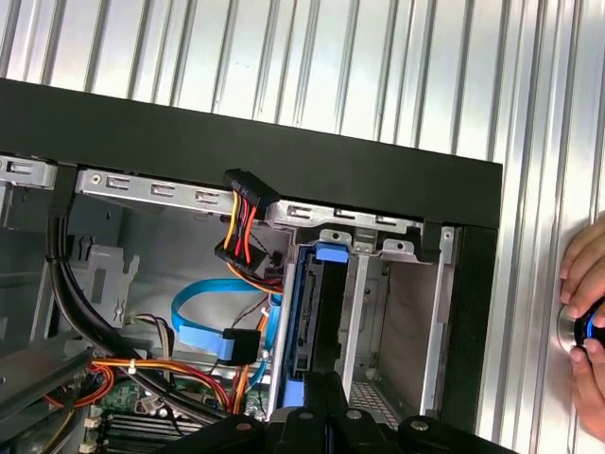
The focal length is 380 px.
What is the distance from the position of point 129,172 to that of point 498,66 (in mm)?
386

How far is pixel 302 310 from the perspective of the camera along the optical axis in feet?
0.674

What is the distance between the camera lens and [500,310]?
0.375 m

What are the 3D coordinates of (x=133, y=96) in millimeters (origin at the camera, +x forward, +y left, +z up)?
(359, 164, 130)

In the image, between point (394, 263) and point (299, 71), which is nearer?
point (394, 263)

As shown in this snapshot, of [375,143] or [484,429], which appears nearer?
[375,143]

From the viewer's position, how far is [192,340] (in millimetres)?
162

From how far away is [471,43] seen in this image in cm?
38.9

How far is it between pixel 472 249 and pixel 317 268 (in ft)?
0.267

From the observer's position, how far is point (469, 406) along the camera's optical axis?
0.187 m

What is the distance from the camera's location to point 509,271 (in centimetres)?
37.8

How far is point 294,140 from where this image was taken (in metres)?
0.188

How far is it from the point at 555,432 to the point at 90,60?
0.591m

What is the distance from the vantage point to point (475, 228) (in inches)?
7.62

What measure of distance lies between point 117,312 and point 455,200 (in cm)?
25.3

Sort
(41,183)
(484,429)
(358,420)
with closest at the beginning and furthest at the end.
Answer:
(358,420) < (41,183) < (484,429)

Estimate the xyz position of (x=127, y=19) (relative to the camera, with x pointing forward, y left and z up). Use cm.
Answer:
(36.1, 17.2, 20.7)

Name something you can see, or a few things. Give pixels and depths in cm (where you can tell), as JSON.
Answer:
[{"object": "pale blue cable", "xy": [199, 337]}, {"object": "slatted table", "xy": [529, 113], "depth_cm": 38.9}, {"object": "disk", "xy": [306, 318], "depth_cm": 20.4}]
